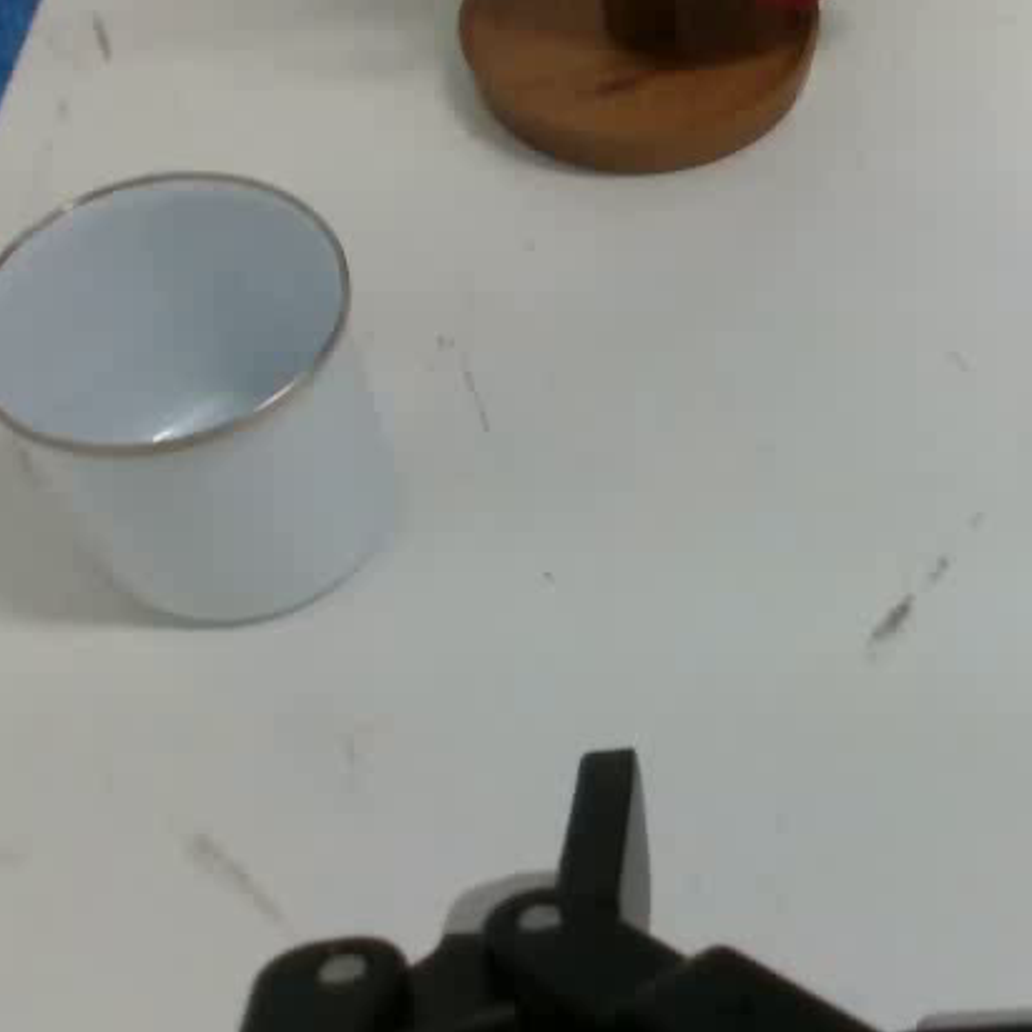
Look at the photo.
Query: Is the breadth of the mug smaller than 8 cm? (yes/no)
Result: no
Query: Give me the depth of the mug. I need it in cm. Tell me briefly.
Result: The mug sits about 52.0 cm away.
